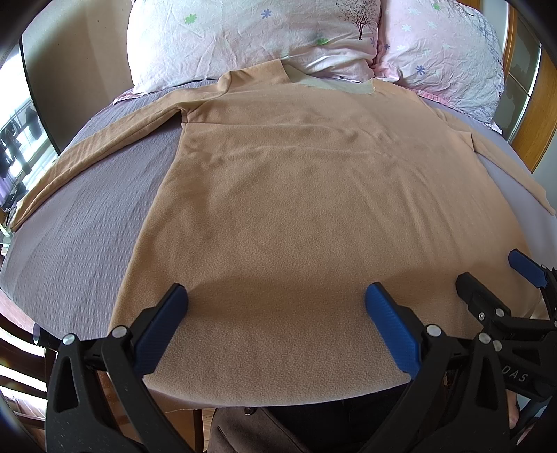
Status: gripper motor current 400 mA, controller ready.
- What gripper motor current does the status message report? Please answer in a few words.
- 400 mA
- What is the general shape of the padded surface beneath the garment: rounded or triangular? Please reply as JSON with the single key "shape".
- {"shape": "rounded"}
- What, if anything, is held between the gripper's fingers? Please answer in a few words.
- Nothing is clearly held.
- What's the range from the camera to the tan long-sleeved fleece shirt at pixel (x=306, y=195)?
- I'd say 0.142 m.
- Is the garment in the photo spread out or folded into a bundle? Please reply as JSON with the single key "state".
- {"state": "spread out"}
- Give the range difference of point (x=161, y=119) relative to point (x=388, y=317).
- by 0.115 m
